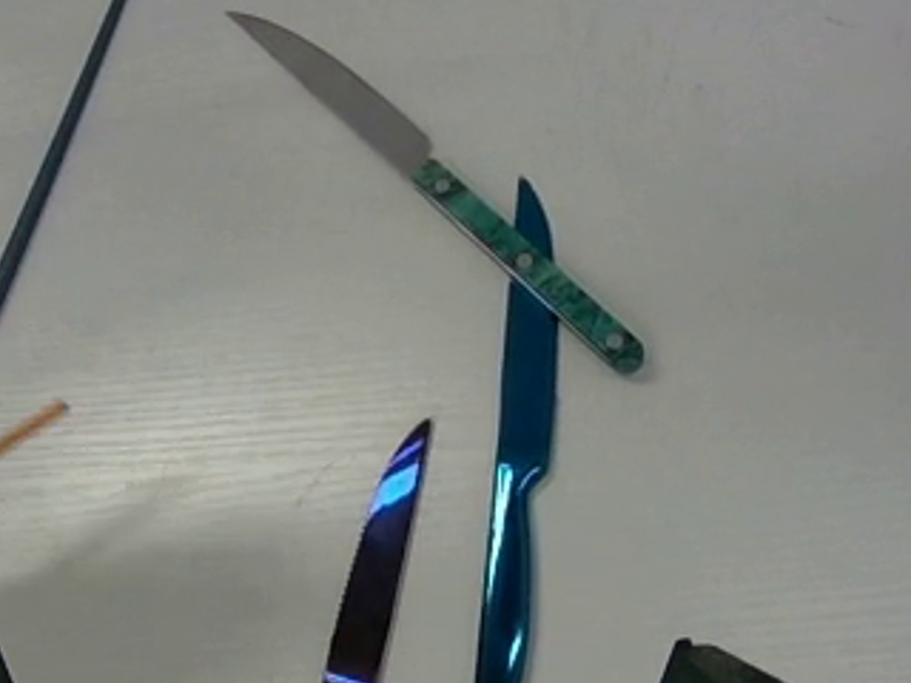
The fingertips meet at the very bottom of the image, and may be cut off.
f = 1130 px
What's the along-axis gap between the gripper tips and the dark grey-blue chopstick at (46, 169)? Measure in millimetres. A rough figure will do. Leave out the unit. 341
Must the jaws be moved left so they line up with the teal handle at (533, 266)? (Y/N) N
What's the horizontal offset of the dark grey-blue chopstick at (46, 169) from the tool tip in this view? Measure in millimetres. A rough figure will do. Leave out the unit. Positive means right. -122
How far to go forward till I'm level with the teal handle at (533, 266)? Measure in millimetres. A rough figure will do. Leave out the unit. 254
